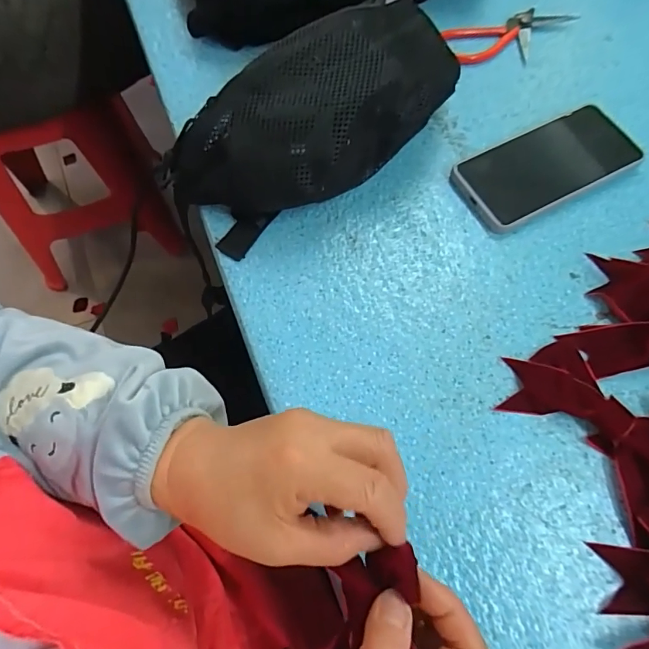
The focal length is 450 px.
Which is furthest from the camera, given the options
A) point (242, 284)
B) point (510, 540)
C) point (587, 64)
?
point (587, 64)

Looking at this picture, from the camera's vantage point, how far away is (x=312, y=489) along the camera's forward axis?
0.673 feet

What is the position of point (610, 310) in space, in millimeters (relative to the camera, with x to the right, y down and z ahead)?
(225, -11, 356)

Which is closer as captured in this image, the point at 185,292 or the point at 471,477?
the point at 471,477

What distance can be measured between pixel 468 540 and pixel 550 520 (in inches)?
2.24

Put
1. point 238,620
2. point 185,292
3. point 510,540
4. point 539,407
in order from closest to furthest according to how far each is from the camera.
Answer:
point 510,540
point 539,407
point 238,620
point 185,292

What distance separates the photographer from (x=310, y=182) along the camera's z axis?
13.32 inches

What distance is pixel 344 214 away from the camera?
0.39m

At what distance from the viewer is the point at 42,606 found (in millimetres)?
184

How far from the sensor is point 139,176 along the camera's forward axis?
2.947 feet

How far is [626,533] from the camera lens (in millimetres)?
296

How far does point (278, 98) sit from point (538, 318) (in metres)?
0.26

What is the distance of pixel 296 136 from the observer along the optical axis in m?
0.33

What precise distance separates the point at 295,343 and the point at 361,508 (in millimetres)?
163

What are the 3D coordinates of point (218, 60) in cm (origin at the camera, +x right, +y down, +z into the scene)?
(-10.6, -26.4, 45.3)

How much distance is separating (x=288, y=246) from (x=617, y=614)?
338 mm

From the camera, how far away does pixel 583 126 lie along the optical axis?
1.344ft

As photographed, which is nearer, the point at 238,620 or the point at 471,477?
the point at 471,477

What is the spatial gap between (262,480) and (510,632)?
0.635 feet

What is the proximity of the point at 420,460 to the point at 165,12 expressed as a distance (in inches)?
20.33

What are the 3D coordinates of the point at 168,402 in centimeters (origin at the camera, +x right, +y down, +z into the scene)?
(-9.0, 4.5, 25.8)

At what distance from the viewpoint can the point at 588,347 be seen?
1.134 feet

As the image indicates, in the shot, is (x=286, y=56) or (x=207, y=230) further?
(x=207, y=230)
